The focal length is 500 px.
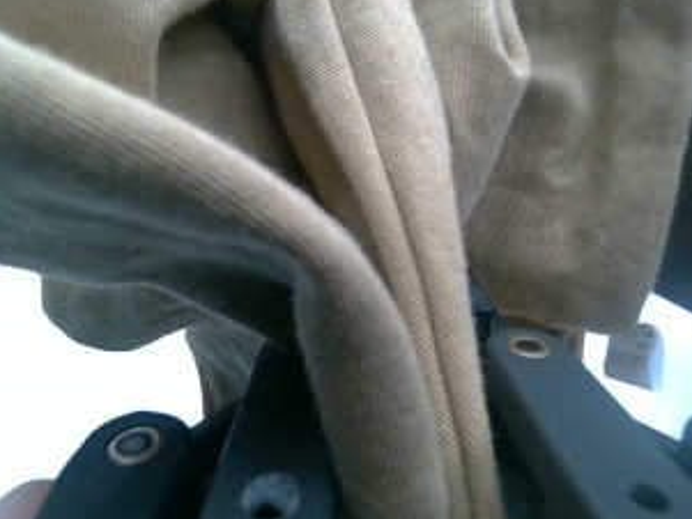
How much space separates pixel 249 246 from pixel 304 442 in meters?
0.03

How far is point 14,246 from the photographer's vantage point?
6.2 centimetres

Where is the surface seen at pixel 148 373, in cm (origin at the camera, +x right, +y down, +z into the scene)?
(-12.5, 7.2, 31.0)

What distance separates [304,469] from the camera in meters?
0.06

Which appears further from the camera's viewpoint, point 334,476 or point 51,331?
point 51,331

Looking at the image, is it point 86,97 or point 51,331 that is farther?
point 51,331

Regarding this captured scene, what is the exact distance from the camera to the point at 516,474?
0.07m

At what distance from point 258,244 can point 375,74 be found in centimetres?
2.9

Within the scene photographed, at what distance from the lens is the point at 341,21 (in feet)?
0.21

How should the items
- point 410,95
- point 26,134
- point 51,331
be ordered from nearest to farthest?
point 26,134, point 410,95, point 51,331

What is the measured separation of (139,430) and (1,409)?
0.27 meters

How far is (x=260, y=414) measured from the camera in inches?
2.54

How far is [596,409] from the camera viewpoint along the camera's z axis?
0.205 ft

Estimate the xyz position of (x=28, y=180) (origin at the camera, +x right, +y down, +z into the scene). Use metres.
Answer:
(-0.032, -0.008, 0.049)

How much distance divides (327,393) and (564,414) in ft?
0.10

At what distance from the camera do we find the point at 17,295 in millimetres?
349

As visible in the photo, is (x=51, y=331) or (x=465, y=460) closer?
(x=465, y=460)

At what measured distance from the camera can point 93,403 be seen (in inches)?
11.18

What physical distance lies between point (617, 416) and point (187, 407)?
0.898ft

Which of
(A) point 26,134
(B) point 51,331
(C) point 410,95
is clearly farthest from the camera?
(B) point 51,331

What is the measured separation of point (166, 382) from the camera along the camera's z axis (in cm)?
30.7

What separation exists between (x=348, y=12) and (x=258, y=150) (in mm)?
22

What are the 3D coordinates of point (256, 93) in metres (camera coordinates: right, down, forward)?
(-0.013, -0.024, 0.072)
